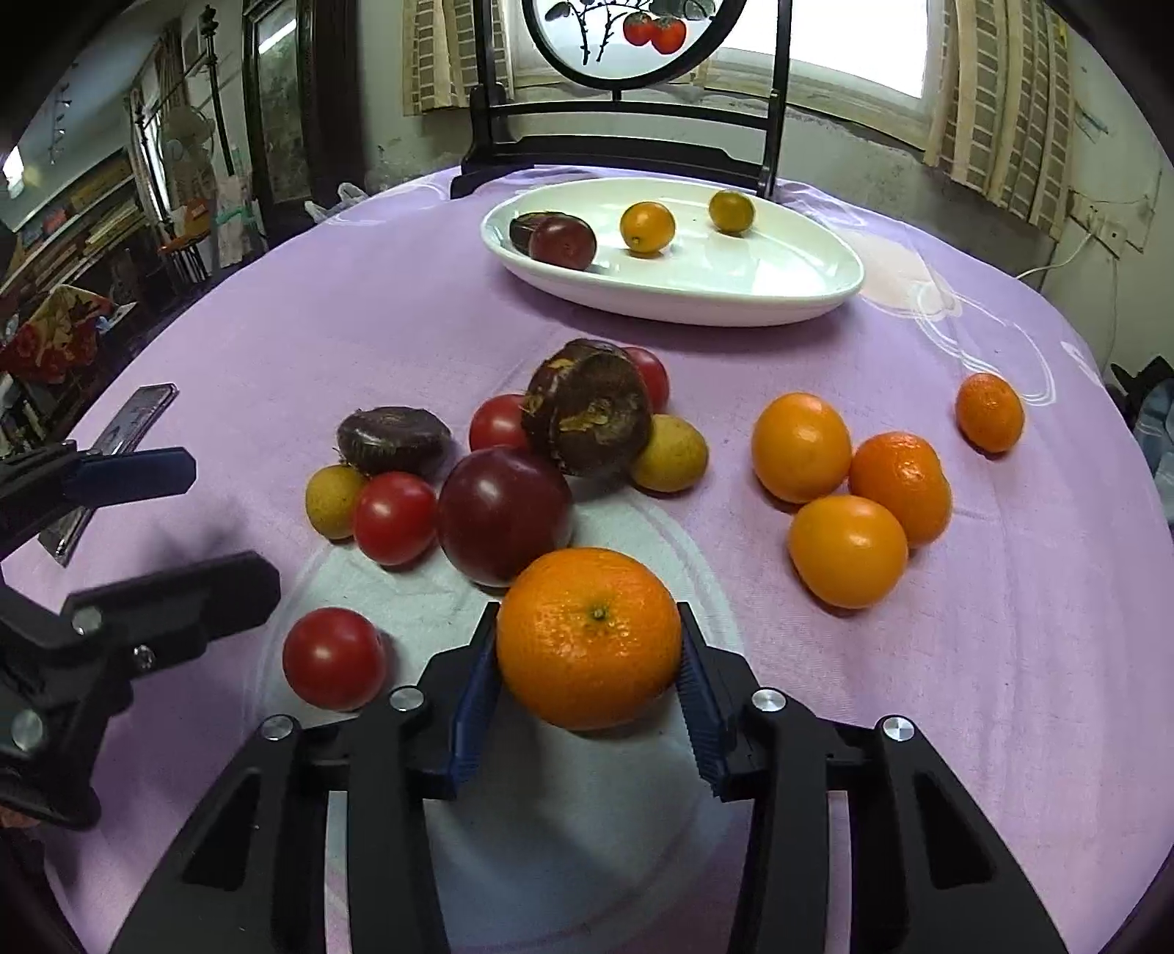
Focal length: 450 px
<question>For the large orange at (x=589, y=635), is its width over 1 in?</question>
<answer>yes</answer>
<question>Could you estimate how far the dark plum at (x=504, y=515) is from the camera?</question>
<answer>around 4.5 in</answer>
